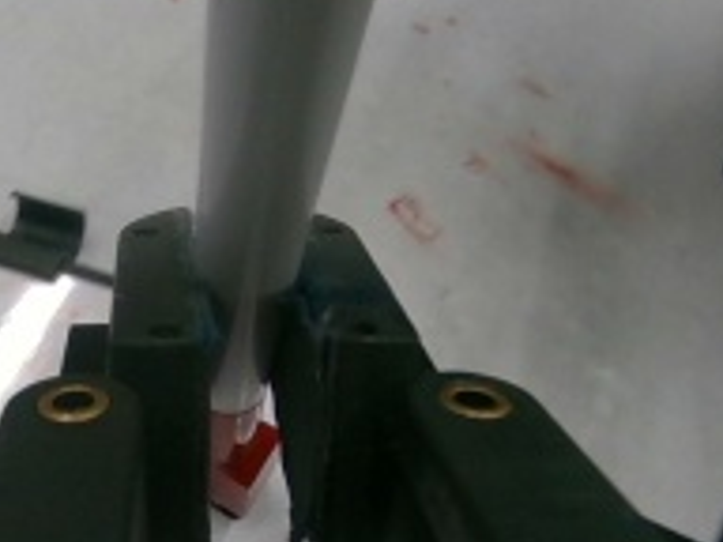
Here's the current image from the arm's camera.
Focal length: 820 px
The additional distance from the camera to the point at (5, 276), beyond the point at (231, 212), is 0.073 m.
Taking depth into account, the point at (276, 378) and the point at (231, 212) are 0.027 m apart.
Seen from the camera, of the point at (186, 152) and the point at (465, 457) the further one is the point at (186, 152).
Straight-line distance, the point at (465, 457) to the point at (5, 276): 0.118 m.
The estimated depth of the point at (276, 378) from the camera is 0.102 m.
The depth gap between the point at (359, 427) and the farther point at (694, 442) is 0.094 m.
